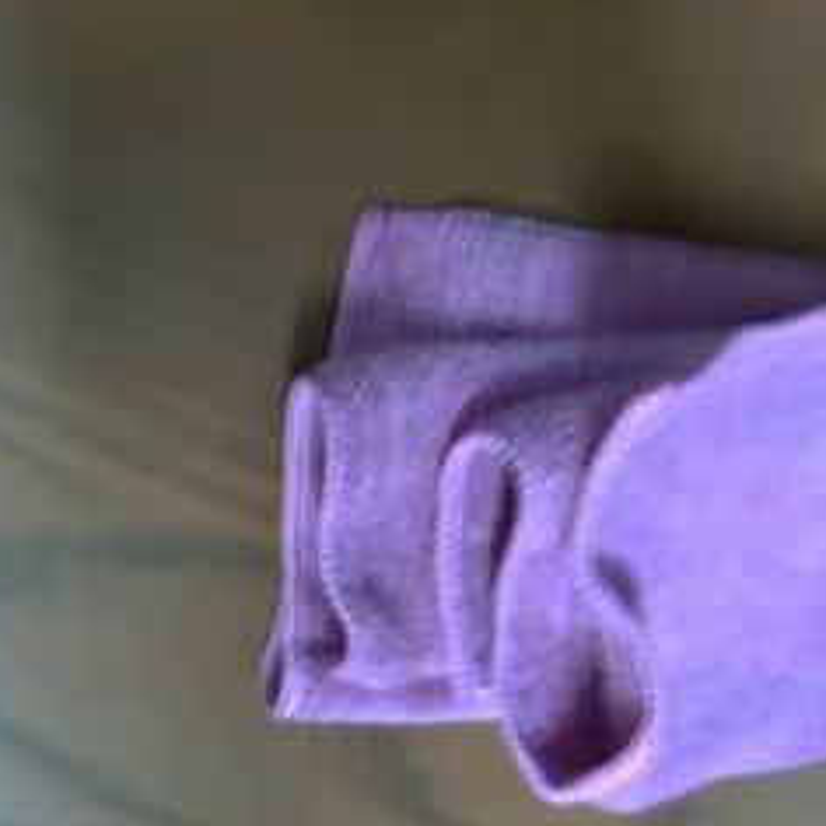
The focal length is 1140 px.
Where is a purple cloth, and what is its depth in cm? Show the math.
Position in the image: (631, 432)
Edge pixels: (582, 802), (664, 241)
Span in the image = √((664 - 582)² + (802 - 241)²) = 567 px
Actual span ≈ 13.1 cm
Distance from the camera = focal length × actual span / span in the image = 1140 × 13.1 / 567 = 26.3 cm
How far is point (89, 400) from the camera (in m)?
0.233
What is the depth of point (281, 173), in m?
0.233
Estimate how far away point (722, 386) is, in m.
0.248
